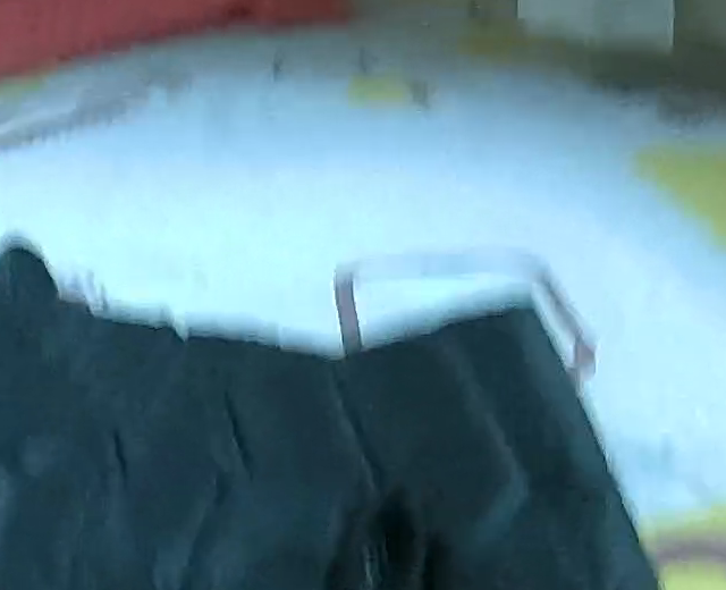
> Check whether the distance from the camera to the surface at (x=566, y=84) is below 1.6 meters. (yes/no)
yes
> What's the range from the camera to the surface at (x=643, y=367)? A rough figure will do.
~0.27 meters
